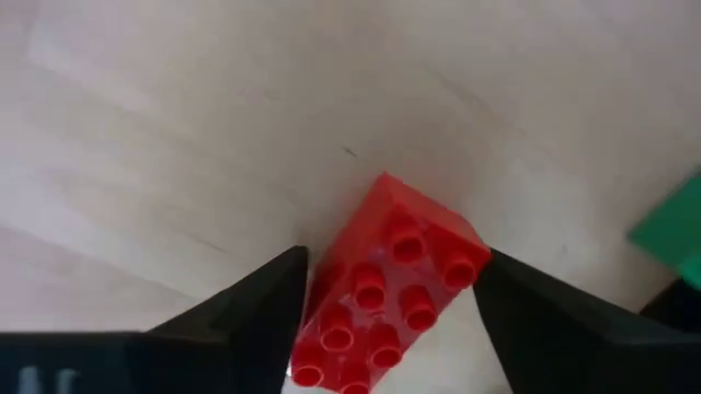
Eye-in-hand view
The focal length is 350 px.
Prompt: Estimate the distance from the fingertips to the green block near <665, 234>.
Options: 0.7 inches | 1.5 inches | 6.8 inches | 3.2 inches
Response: 3.2 inches

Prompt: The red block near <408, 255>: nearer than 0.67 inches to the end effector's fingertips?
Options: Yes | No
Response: No

